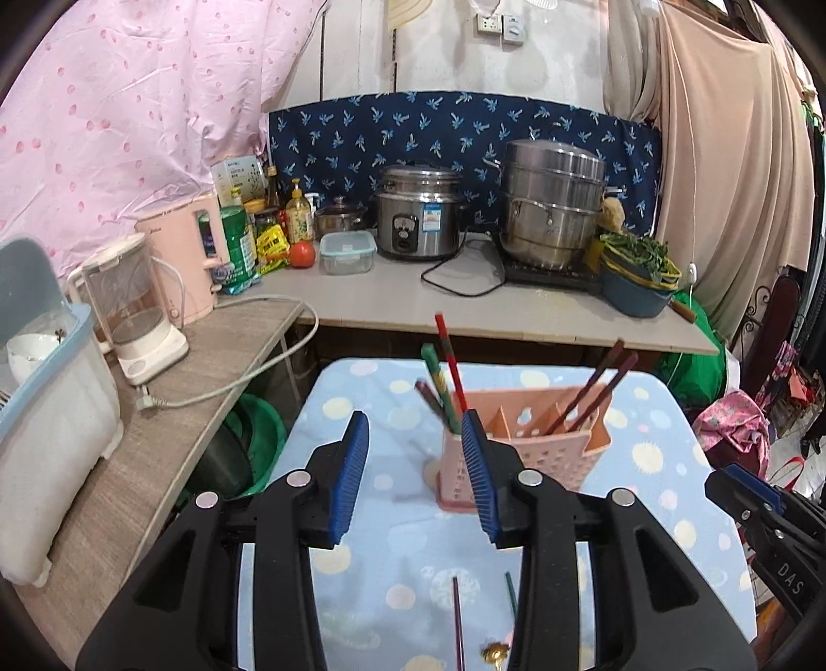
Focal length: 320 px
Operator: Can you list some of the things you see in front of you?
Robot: Rice cooker, steamer pot, kettle, blender, chopsticks, pink holder, tomato
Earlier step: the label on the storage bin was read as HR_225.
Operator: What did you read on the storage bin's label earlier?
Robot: The storage bin's label read HR_225.
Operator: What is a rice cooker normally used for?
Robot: Cooking rice
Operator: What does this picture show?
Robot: It shows a home kitchen with cookware on the counters and black gripper jaws over a blue dotted table that holds a pink utensil holder.
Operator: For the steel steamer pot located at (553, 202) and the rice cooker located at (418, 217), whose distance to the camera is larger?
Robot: the rice cooker
